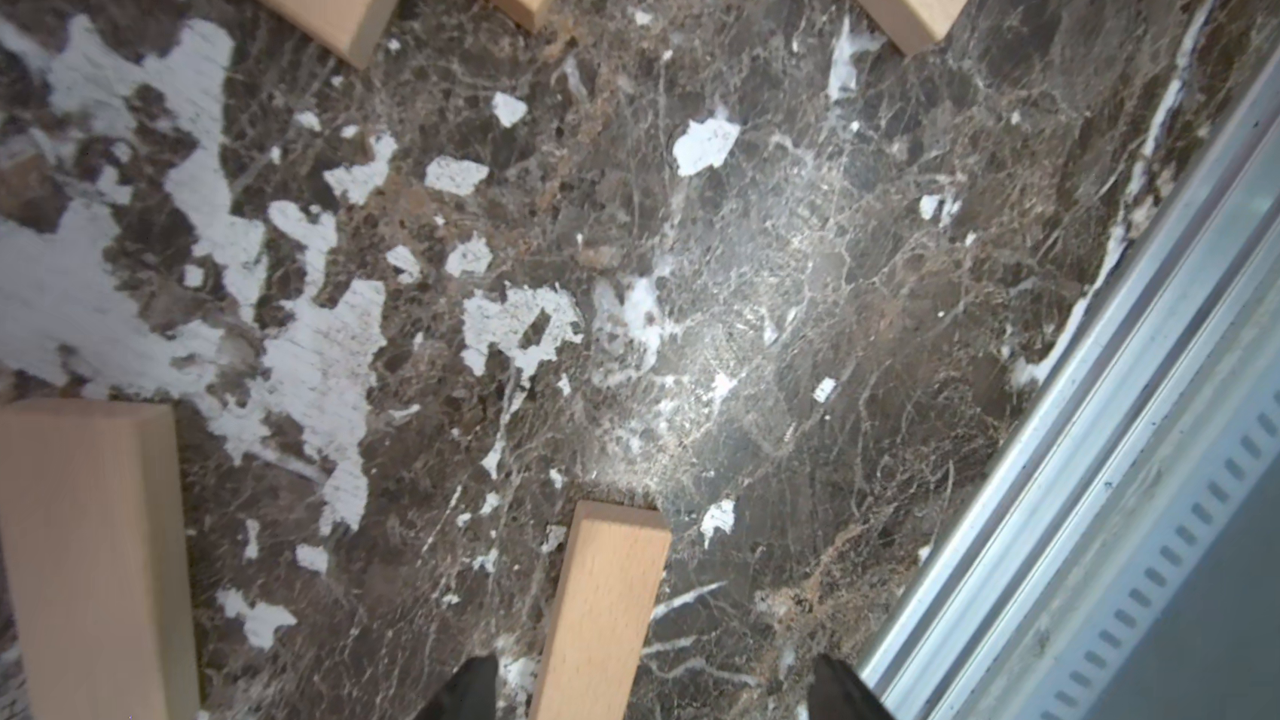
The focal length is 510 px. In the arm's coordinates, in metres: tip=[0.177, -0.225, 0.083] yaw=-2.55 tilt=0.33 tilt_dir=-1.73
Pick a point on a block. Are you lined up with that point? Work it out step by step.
Block: at (80, 459)
Going straight down, the gripper lands at: (610, 532)
Gap right in the picture: about -0.124 m
Gap up in the picture: about 0.033 m
Picture right, in the arm's axes = (cos(yaw), sin(yaw)) = (cos(-2.55), sin(-2.55)) = (-0.830, -0.558)
Picture up, in the arm's axes = (-sin(yaw), cos(yaw)) = (0.558, -0.830)
Move = gap right * picture right + gap up * picture up = -0.124 * (-0.830, -0.558) + 0.033 * (0.558, -0.830) = (0.121, 0.042) m
Goal = tip + move = (0.177, -0.225) + (0.121, 0.042) = (0.298, -0.183) m
Length of the move = sqrt(0.121^2 + 0.042^2) = 0.128 m
Lined up (within 0.02 m)? 0.128 >= 0.02, so no
